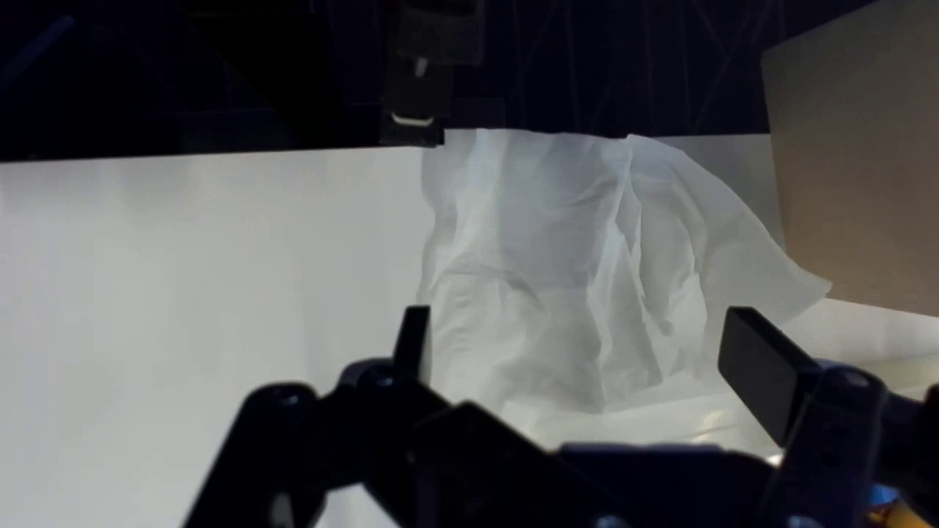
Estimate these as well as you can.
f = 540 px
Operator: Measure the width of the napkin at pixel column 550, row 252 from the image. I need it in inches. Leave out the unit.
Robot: 8.1
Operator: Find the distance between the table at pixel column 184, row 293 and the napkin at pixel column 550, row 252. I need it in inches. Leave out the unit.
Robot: 7.3
